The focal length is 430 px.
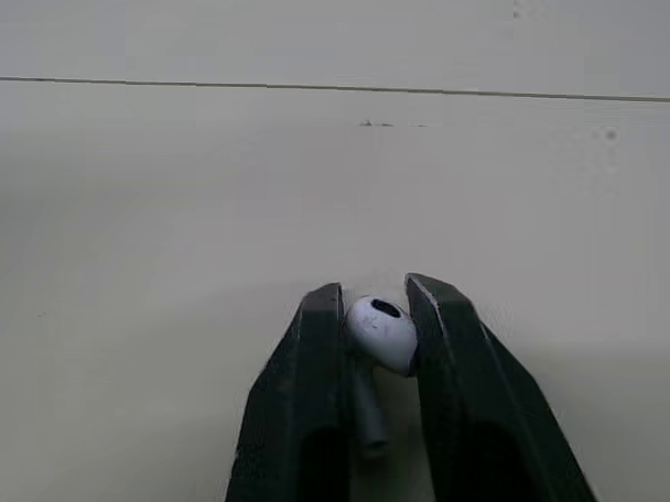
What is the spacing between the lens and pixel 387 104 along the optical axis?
0.501 ft

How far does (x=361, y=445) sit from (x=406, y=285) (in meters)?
0.040

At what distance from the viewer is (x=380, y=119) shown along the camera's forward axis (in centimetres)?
14.8

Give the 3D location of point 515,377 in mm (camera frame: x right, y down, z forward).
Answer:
(28, 19, 65)

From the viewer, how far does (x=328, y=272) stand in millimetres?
108

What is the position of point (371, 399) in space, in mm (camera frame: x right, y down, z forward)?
(7, 29, 84)

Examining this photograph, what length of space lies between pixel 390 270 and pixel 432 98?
7.7 centimetres

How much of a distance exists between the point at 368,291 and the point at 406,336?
2.4cm

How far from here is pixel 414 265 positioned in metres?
0.110

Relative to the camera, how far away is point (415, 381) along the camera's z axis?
0.093 meters

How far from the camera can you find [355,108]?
15.1 cm

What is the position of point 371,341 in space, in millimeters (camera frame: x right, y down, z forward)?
(7, 18, 84)

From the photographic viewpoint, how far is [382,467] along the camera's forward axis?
84mm

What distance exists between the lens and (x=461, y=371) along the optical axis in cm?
6.5

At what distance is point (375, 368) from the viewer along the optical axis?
0.096 meters

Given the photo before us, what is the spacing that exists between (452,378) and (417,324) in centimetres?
2.1
